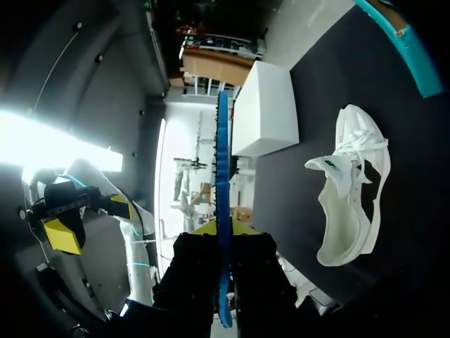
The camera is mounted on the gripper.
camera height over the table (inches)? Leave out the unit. 12.0
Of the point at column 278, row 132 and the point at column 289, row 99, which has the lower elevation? point at column 289, row 99
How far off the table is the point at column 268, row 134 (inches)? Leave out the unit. 4.7
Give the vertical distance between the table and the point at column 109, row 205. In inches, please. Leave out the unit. 16.7
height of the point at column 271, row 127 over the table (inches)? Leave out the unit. 4.2
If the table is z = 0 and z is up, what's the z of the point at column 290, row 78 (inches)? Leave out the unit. 0.0
